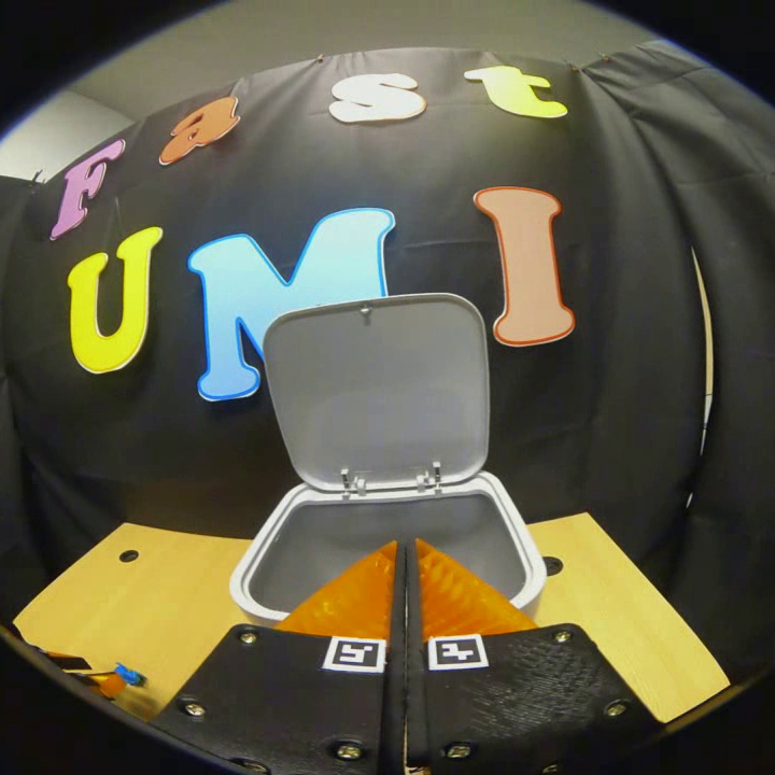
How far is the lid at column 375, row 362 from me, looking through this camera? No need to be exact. Approximately 28 cm.
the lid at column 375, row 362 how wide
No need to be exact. The lid at column 375, row 362: about 19 cm.
